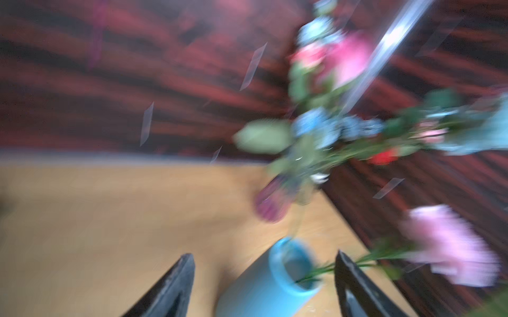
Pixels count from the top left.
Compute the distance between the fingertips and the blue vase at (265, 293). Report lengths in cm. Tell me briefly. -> 16.5 cm from the fingertips.
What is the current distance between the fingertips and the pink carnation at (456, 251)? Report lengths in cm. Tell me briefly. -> Roughly 18.3 cm.
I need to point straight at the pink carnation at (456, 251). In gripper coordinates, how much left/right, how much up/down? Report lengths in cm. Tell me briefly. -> Shift 17.2 cm right and 4.9 cm down.
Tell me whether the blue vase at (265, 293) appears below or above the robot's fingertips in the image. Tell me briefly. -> In the image, the blue vase at (265, 293) is below the robot's fingertips.
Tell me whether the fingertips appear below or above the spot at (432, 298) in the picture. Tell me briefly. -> The fingertips appear above the spot at (432, 298) in the picture.
